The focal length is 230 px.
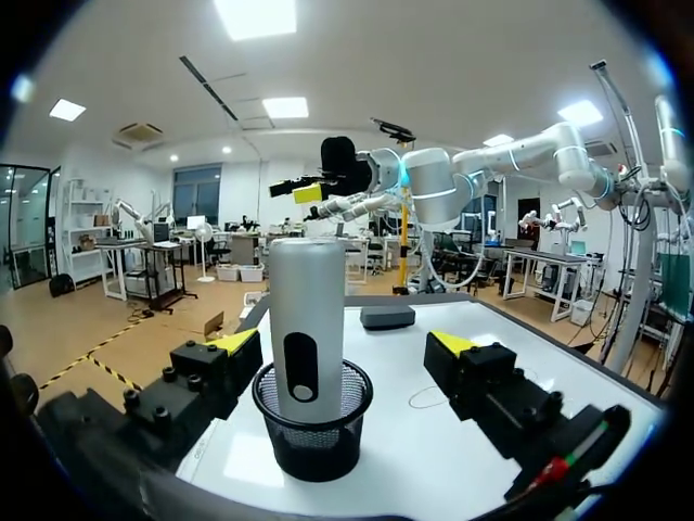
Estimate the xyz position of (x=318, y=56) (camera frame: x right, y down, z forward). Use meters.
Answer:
(-0.273, -1.888, 1.595)

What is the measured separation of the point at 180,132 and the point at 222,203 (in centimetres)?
228.7

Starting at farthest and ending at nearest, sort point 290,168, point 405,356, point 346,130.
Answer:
1. point 290,168
2. point 346,130
3. point 405,356

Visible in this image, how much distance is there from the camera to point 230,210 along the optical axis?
4.93 m

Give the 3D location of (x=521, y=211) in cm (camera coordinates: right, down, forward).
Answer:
(480.8, -115.9, 491.0)

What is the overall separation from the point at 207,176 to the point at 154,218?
2.96 m

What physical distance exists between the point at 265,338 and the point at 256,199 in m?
5.17

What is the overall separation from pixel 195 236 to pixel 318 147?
289.1 centimetres

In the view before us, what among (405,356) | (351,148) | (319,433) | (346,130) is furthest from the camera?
(346,130)

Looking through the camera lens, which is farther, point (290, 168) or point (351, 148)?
point (290, 168)

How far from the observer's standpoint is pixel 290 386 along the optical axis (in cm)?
12.9

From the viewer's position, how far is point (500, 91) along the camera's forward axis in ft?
5.51

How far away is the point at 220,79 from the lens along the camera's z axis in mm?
1696

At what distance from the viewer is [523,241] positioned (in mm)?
4342

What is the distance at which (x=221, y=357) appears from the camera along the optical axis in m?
0.07

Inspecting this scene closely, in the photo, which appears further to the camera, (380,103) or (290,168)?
(290,168)

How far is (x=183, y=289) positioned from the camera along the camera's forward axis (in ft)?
8.20

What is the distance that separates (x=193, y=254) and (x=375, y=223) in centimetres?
424.6

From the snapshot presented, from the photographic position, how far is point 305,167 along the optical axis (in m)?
4.85

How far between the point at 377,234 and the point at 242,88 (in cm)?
371.2

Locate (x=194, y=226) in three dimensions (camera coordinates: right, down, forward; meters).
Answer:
(-3.760, -0.664, 4.761)

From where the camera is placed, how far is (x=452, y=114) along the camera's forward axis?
2586mm

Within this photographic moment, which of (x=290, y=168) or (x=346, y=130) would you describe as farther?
(x=290, y=168)
